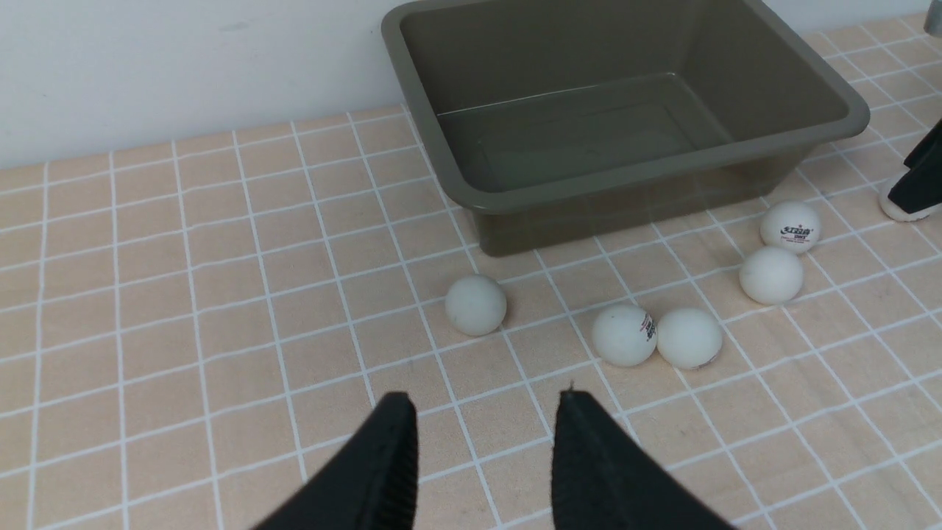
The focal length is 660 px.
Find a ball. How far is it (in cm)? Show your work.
Position in the image: (475, 299)
Edges: (476, 274), (476, 336)
Apparent span = 336 − 274 = 62 px
Real span ≈ 3.9 cm
Distance = focal length × real span / apparent span = 660 × 3.9 / 62 = 41.5 cm
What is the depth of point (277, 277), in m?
0.467
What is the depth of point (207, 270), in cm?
46.8
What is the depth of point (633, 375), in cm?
42.8
